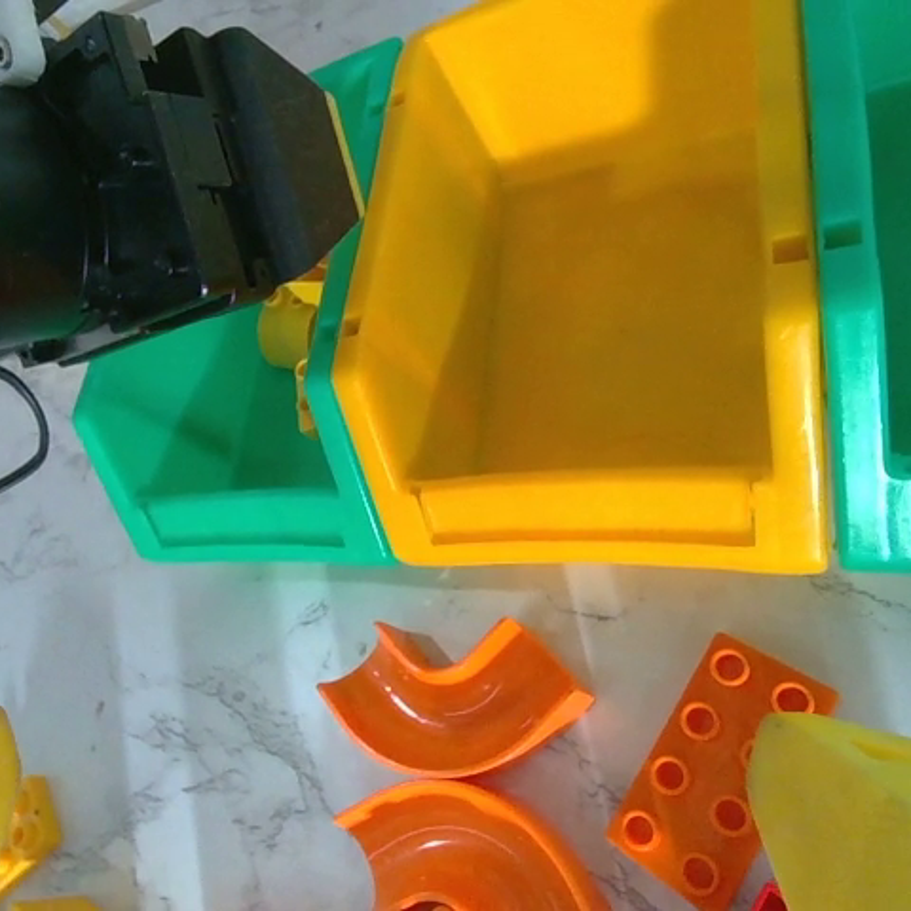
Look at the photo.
[request] Say the orange brick seen at (686, 824) is blown leftward. Does it drift toward the middle or the edge of the image?
[reply] The middle
[request] Would a gripper entering from the right border of the photo reach the orange brick seen at (686, 824) sooner than one entering from the left border?
[reply] Yes
